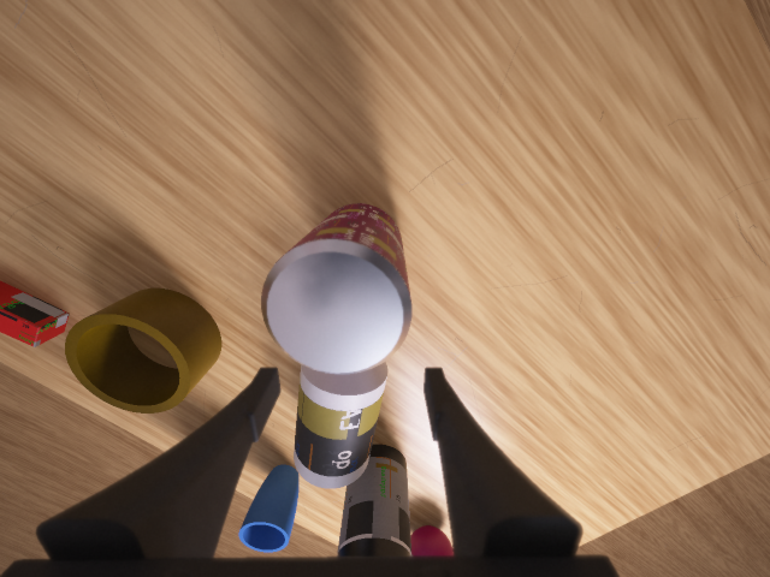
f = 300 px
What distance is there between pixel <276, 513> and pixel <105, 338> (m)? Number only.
0.22
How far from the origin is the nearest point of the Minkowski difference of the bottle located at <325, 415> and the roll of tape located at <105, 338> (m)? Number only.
0.08
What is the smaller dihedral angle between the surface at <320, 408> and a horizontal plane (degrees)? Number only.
20
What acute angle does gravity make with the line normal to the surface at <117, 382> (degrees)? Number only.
90
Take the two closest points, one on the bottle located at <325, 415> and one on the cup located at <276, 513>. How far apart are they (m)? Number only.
0.07
